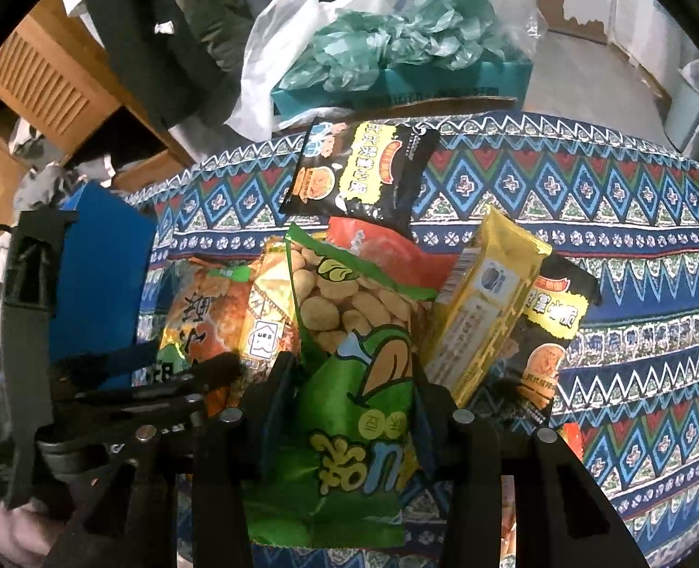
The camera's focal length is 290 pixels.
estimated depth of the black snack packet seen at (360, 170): 19.3 centimeters
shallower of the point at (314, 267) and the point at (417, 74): the point at (314, 267)
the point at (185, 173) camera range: 28.9 centimeters
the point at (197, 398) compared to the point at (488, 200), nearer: the point at (197, 398)
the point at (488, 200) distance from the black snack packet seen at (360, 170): 9.6 centimeters
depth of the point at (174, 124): 41.8 centimeters
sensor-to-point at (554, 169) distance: 17.5 centimeters
